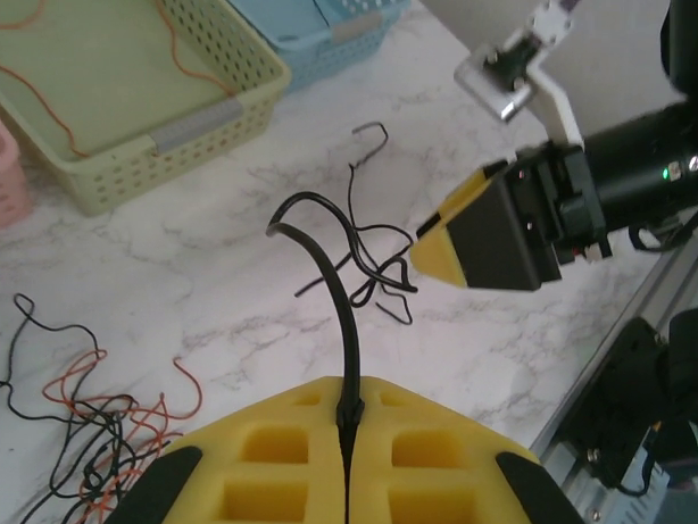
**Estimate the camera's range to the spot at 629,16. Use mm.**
554 millimeters.

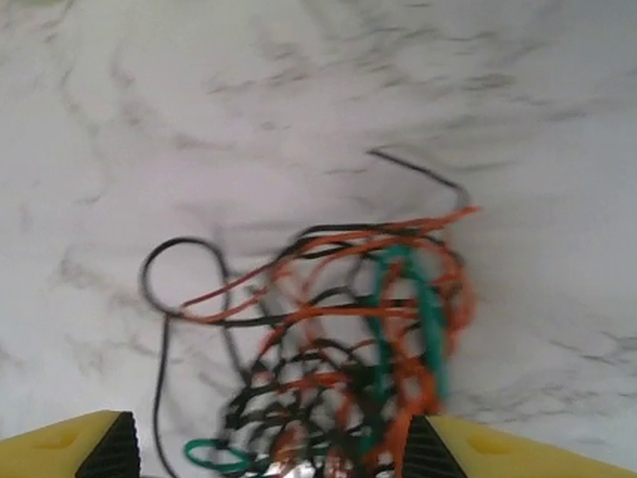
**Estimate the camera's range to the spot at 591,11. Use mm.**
184 millimeters.

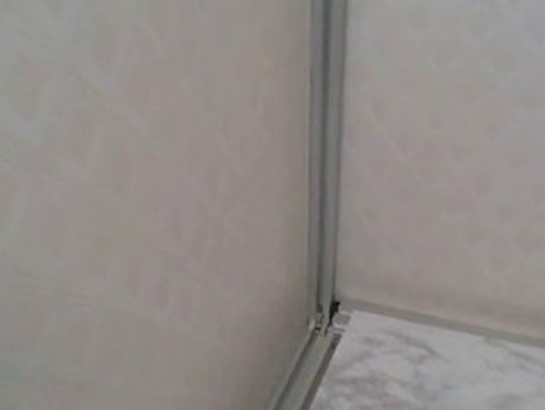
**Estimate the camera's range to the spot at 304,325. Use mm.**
877 millimeters.

